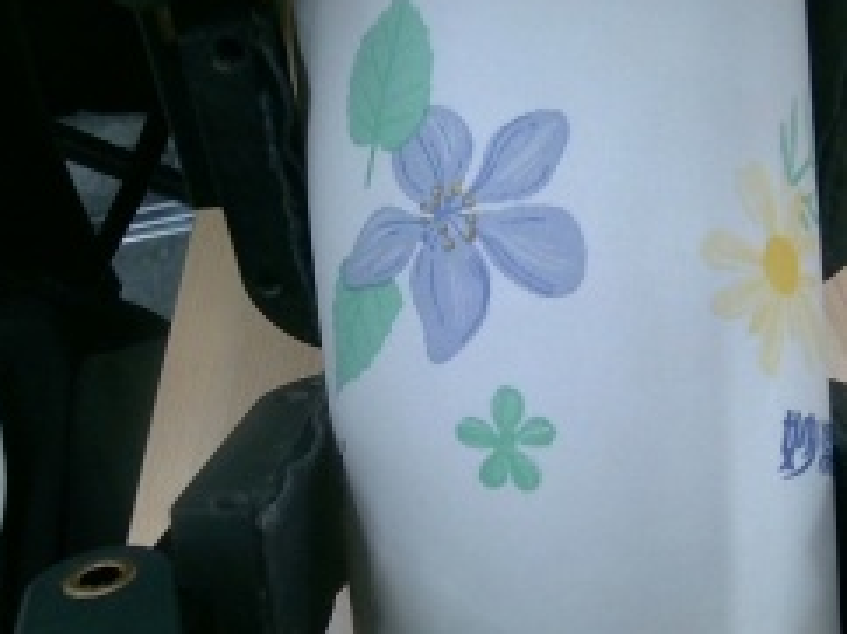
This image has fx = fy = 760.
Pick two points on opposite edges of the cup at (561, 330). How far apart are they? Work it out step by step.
True size ≈ 4.9 cm
Opposite edges: (323, 344), (819, 316)
Size in the image = √((819 − 323)² + (344 − 316)²) = 497 px
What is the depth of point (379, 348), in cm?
7.1
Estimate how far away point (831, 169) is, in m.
0.100
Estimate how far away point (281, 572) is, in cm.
6.7
